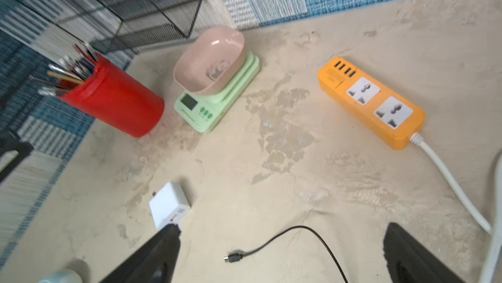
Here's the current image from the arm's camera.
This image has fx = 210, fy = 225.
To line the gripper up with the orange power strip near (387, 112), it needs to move 5 in to the right.
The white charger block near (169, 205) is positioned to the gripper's left.
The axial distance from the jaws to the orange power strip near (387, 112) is 7 in.
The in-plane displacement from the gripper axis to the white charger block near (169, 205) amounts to 7 in to the left and 7 in down.
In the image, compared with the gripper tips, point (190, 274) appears lower.
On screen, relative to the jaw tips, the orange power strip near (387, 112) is higher.
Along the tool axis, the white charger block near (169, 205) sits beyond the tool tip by 7 in.
